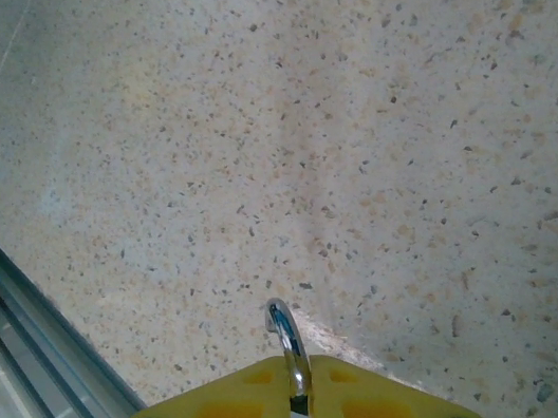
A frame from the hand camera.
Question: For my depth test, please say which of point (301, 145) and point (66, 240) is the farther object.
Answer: point (66, 240)

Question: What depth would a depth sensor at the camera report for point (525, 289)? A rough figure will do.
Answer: 11 cm

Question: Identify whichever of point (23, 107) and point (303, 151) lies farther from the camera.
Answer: point (23, 107)

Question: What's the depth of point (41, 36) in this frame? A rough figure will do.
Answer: 32 cm

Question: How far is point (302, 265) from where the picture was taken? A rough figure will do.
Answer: 15 cm

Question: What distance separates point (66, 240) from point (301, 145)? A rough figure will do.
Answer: 19 cm

